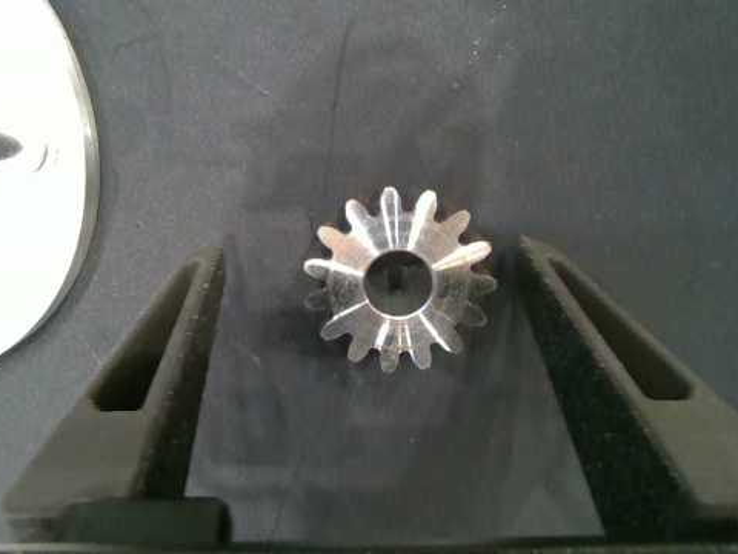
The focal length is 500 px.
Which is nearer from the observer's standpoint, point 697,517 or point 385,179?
point 697,517

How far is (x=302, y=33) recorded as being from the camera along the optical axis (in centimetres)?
11.9

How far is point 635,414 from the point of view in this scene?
77 mm

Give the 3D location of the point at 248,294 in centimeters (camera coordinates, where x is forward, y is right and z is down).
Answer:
(13.5, -3.3, 0.5)

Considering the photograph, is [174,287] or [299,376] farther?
[299,376]

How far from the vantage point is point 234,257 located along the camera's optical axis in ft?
0.435

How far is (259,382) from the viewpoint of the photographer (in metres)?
0.142

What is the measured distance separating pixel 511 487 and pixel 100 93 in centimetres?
15.7

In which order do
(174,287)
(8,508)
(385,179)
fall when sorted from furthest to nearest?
(385,179)
(174,287)
(8,508)

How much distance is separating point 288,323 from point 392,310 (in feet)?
0.104

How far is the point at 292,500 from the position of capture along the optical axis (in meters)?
0.152

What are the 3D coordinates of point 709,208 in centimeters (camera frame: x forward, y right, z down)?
(12.8, 8.3, -1.7)

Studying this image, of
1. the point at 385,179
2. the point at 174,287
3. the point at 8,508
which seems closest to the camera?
the point at 8,508

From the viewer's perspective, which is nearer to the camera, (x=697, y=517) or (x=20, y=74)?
(x=697, y=517)

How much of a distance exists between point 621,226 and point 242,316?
0.101 metres

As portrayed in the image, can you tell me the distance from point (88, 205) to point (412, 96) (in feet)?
0.290

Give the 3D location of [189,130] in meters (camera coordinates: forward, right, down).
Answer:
(0.124, -0.046, -0.038)

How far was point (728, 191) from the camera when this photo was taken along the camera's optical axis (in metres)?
0.127

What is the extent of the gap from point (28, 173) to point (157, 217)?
0.113 feet

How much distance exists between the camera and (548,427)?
0.144 m

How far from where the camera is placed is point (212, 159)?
12.6cm

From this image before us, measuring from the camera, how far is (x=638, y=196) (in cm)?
12.8
